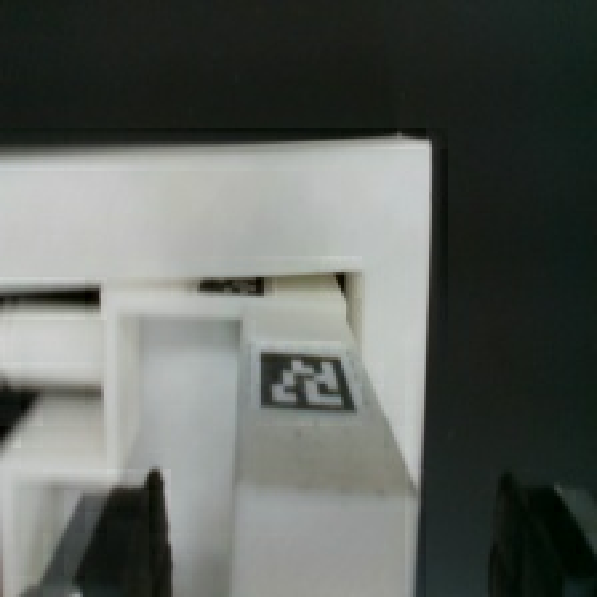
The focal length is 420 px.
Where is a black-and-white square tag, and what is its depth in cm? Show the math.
Location: (302, 382)
Edges: (263, 379), (348, 385)
Size in the image = √((348 - 263)² + (385 - 379)²) = 85 px
Real size ≈ 1.9 cm
Distance from the camera = focal length × real size / size in the image = 420 × 1.9 / 85 = 9.4 cm
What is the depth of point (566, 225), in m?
0.159
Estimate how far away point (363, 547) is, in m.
0.065
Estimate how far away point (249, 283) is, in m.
0.123
